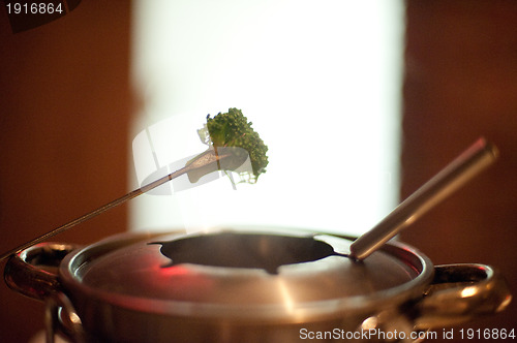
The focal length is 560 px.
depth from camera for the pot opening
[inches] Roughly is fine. 13 in
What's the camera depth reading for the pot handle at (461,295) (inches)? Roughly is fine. 10 in
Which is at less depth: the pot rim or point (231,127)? the pot rim
